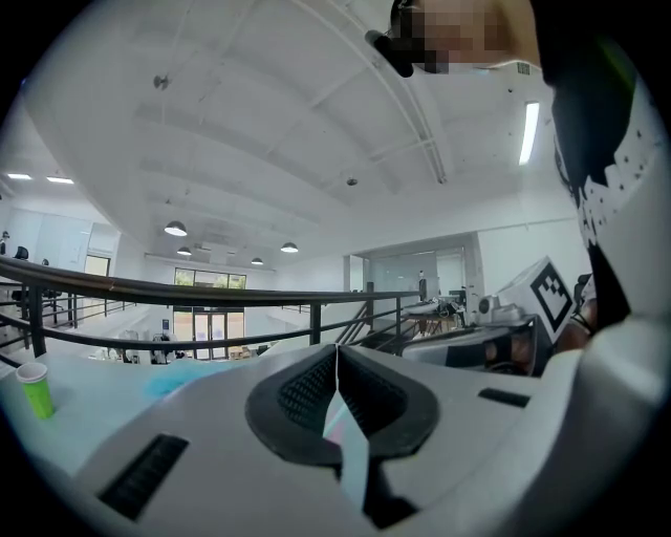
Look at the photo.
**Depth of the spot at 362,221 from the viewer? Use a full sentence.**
In camera coordinates, the spot at 362,221 has a depth of 15.3 feet.

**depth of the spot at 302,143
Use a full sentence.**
Along the camera's viewing axis, the spot at 302,143 is 8.8 feet out.

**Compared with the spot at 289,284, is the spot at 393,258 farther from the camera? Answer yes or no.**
No.

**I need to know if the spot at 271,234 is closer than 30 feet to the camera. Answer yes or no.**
Yes.

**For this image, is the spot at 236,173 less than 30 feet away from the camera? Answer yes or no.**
Yes.

